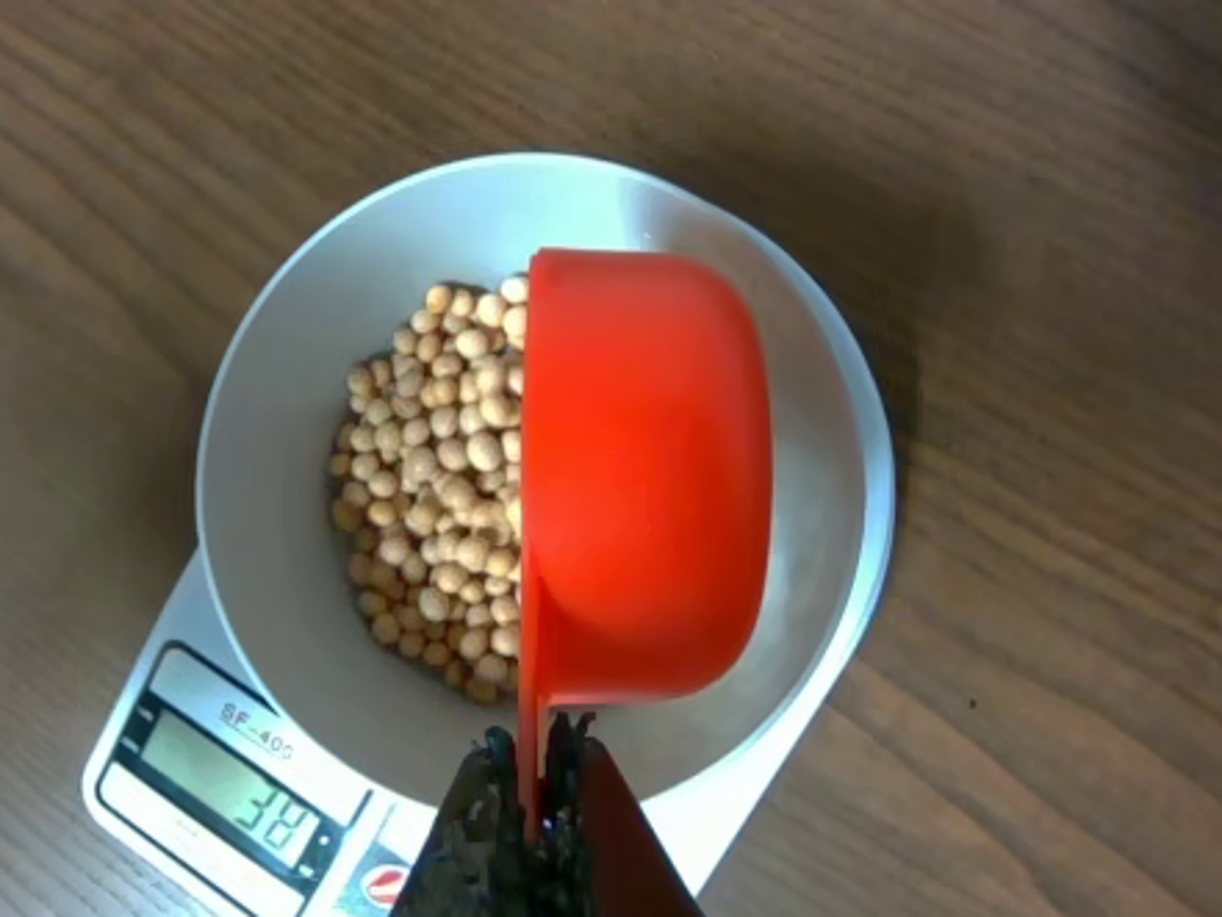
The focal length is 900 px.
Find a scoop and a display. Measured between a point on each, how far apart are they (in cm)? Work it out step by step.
Scoop: pixel (644, 486), depth ≈ 9.1 cm
Display: pixel (181, 752), depth ≈ 23.9 cm
Offset in the image plane ≈ 12.3 cm
Depth offset = 23.9 − 9.1 = 14.8 cm
Total distance = √(offset in the image plane² + depth offset²) = √(12.3² + 14.8²) = 19.2 cm
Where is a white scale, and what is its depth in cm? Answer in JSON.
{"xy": [250, 815], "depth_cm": 23.6}
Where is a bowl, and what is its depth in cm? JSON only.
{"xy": [453, 225], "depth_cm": 17.5}
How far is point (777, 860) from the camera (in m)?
0.231
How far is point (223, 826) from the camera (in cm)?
23.8
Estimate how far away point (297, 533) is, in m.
0.190
